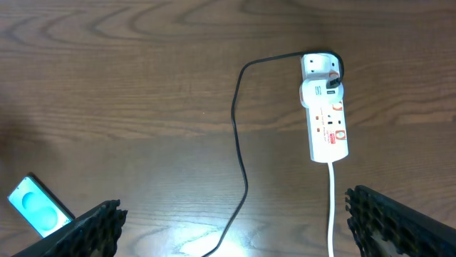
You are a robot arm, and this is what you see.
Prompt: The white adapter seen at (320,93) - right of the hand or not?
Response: Yes.

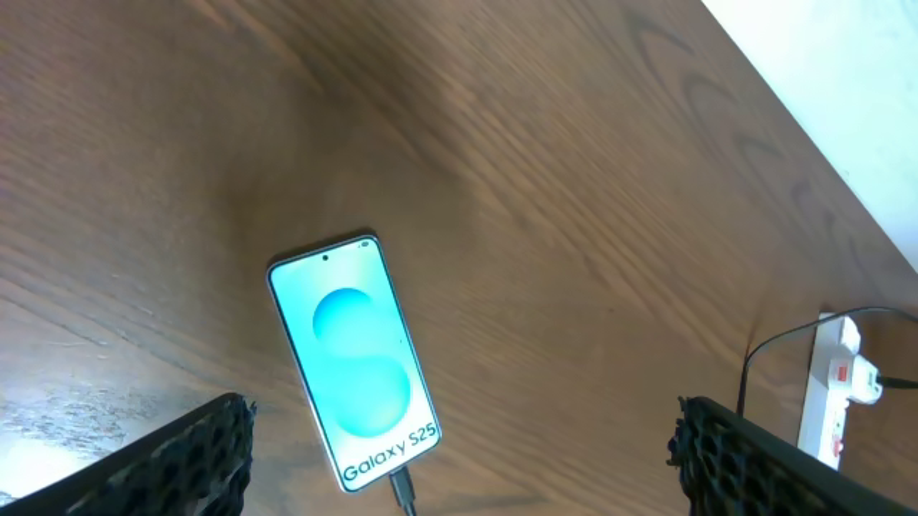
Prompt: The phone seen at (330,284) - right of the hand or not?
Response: No.

